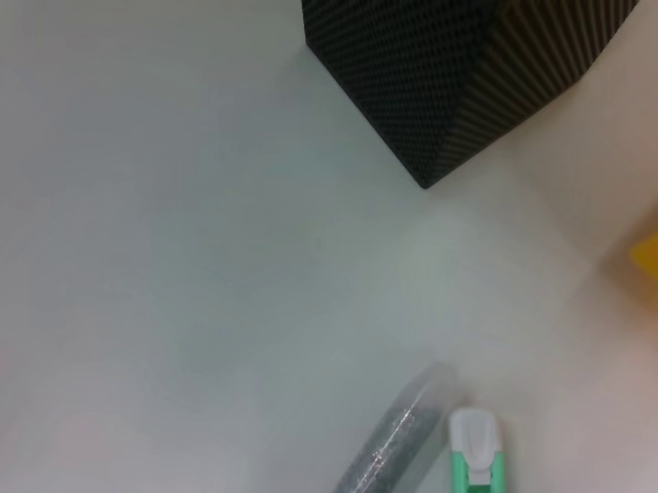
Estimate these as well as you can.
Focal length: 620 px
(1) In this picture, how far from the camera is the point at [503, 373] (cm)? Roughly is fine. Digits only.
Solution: 20
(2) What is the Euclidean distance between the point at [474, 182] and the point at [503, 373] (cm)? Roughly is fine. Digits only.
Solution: 7
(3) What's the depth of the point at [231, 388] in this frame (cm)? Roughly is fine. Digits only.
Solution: 20
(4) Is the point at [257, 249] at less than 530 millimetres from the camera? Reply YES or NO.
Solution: YES
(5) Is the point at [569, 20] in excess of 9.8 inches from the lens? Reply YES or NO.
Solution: NO
